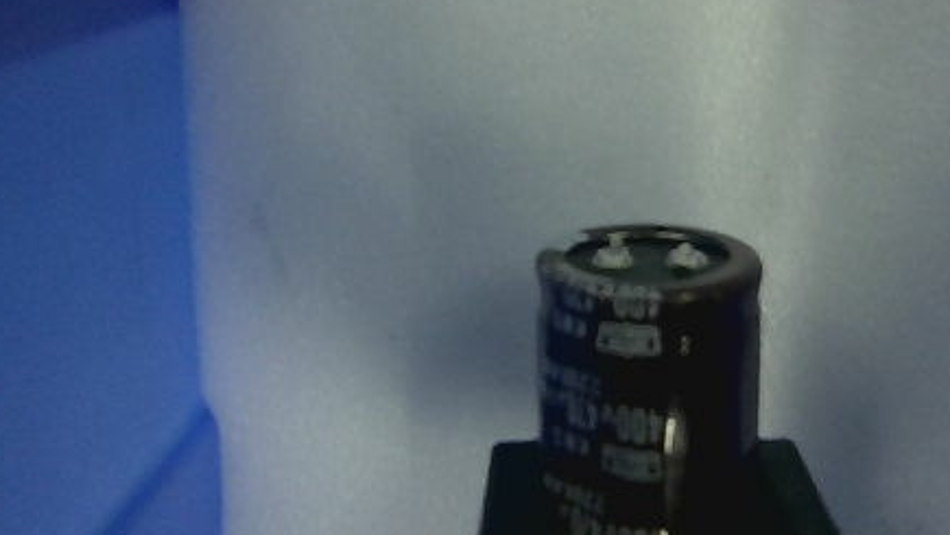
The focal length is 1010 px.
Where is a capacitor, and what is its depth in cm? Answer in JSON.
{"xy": [647, 315], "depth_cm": 12.3}
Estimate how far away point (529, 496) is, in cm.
13.3
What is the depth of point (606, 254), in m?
0.136
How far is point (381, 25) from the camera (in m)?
0.171
